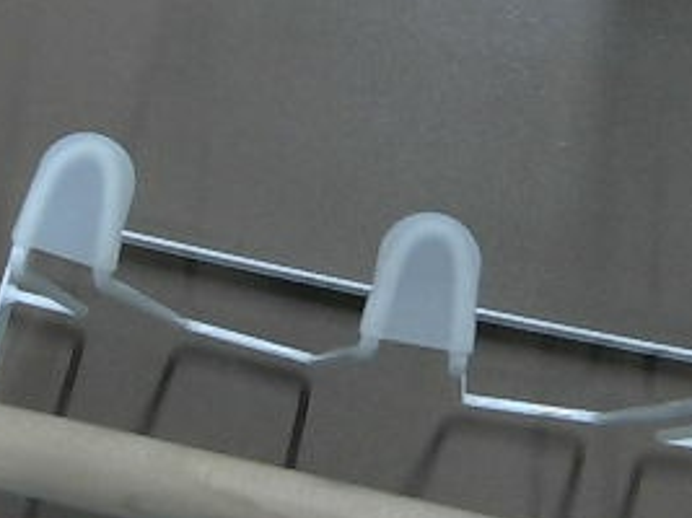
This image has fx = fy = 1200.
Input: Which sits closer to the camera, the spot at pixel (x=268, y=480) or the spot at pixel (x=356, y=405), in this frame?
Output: the spot at pixel (x=268, y=480)
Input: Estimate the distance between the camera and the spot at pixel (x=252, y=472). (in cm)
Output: about 20.4 cm
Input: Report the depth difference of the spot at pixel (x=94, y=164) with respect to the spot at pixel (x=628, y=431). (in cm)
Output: about -15.0 cm
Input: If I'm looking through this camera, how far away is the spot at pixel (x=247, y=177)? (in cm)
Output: about 39.0 cm
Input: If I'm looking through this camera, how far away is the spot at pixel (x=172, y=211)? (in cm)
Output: about 38.7 cm
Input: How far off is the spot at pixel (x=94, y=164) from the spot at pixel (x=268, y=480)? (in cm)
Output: about 7.0 cm
